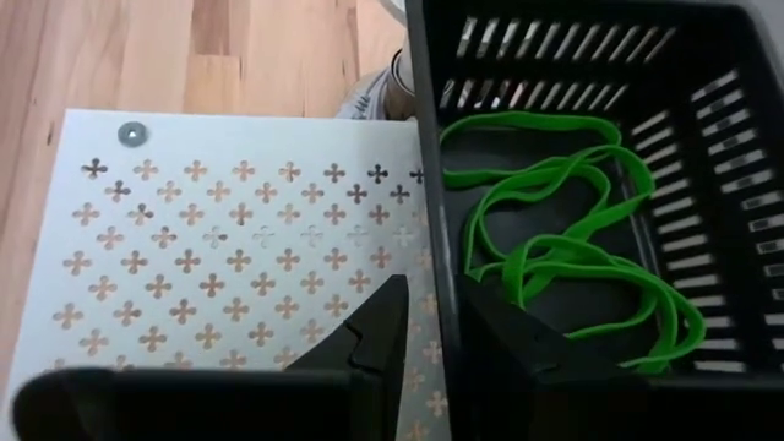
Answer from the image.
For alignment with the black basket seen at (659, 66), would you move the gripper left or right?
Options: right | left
right
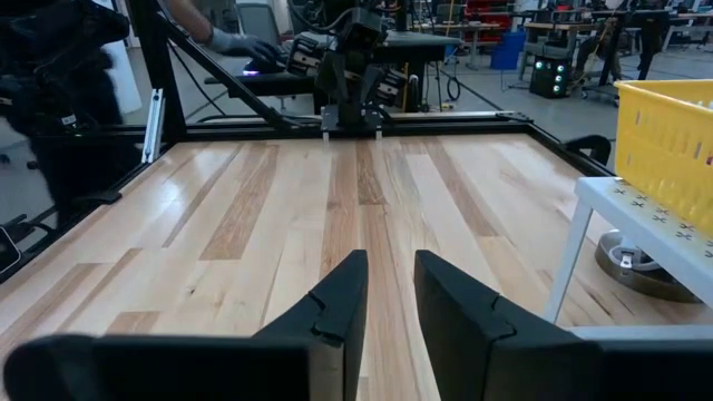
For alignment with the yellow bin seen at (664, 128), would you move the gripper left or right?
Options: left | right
right
